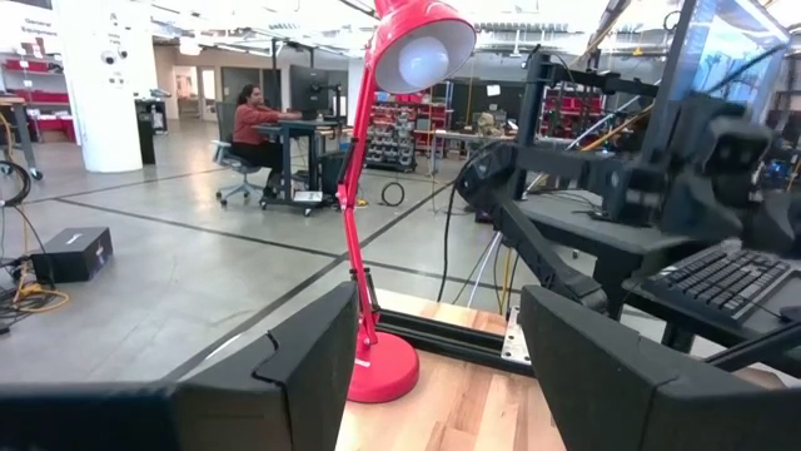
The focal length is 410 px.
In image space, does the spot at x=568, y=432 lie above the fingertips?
No.
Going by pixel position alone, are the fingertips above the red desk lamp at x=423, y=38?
No.
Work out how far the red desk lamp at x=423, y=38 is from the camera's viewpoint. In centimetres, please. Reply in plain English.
The depth is 43.4 cm.
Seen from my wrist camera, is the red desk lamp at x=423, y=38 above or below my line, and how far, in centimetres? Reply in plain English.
Shift 10.0 cm up to line up.
